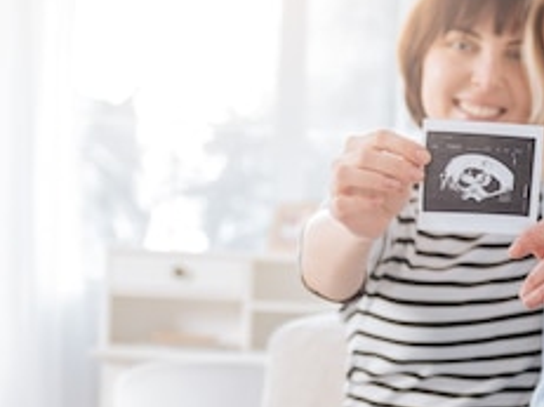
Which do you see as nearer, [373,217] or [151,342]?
[373,217]

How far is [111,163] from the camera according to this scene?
458cm

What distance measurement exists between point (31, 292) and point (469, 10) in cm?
248

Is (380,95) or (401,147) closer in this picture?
(401,147)

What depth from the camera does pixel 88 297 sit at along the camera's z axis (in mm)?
4510

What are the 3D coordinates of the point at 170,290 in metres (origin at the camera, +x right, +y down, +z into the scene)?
(-0.25, 0.22, 4.22)

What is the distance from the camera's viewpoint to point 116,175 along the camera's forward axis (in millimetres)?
4578

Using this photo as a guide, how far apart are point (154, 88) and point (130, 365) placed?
80 cm

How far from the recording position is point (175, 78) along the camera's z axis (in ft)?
15.1

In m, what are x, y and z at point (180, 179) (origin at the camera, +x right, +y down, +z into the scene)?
(-0.25, -0.06, 4.59)

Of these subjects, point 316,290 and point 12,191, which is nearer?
point 316,290

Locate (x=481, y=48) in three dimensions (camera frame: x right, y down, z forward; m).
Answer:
(0.25, -0.19, 2.02)

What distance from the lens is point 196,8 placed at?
182 inches

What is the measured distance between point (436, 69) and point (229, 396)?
1.29 meters

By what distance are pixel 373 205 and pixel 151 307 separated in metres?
2.65

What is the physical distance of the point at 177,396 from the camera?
3.20 m

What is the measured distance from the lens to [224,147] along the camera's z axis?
4623mm

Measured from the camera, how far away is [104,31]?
459cm

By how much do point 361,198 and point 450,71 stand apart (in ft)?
0.99

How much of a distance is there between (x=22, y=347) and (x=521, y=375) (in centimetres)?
260

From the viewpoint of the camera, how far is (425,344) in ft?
6.24
